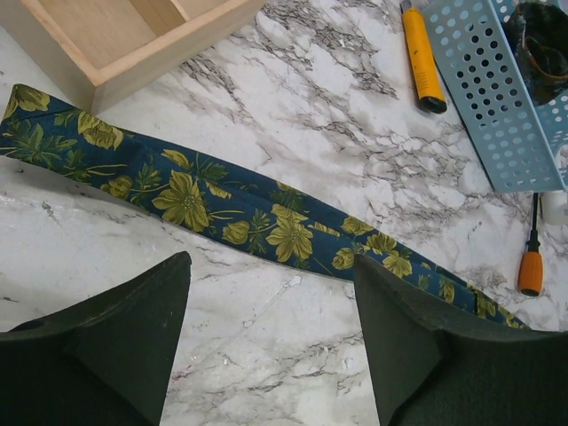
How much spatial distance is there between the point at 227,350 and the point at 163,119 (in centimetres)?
17.5

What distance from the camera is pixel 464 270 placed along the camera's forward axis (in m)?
0.435

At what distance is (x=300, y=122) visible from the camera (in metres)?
0.316

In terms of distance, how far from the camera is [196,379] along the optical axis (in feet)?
0.797

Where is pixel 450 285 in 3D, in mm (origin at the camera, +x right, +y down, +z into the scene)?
(186, 77, 393)

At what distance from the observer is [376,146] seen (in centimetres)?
36.8

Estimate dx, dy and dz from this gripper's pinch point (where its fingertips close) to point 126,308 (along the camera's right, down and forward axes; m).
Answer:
(-0.035, 0.005, -0.059)

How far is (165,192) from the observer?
22.9 cm

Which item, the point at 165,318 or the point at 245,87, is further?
the point at 245,87

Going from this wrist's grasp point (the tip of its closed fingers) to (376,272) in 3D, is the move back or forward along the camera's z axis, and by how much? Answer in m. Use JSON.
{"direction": "back", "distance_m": 0.032}

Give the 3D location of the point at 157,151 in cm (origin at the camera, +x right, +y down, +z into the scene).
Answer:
(-8.6, -4.4, 23.0)

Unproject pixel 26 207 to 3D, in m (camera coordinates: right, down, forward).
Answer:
(-0.151, -0.006, 0.199)

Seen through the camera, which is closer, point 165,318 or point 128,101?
point 165,318

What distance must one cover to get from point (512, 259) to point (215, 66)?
1.593 ft

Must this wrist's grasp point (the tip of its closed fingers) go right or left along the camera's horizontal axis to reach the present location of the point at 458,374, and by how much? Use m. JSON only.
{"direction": "right", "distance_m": 0.036}

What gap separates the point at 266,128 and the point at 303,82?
0.065m

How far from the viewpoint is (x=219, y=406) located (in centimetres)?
25.0

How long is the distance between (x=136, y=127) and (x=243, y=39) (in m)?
0.123

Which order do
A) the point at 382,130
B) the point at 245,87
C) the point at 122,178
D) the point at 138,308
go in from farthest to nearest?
the point at 382,130 > the point at 245,87 > the point at 122,178 > the point at 138,308

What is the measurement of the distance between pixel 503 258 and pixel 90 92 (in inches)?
20.89

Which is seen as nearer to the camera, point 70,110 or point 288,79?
point 70,110

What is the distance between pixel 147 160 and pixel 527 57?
48.0 centimetres

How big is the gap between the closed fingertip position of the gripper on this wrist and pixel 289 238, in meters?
0.133

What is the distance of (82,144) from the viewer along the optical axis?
7.53 inches

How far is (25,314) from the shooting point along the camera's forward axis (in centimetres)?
19.4

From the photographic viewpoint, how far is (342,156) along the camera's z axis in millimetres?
339

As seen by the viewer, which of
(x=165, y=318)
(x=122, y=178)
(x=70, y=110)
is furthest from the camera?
(x=122, y=178)
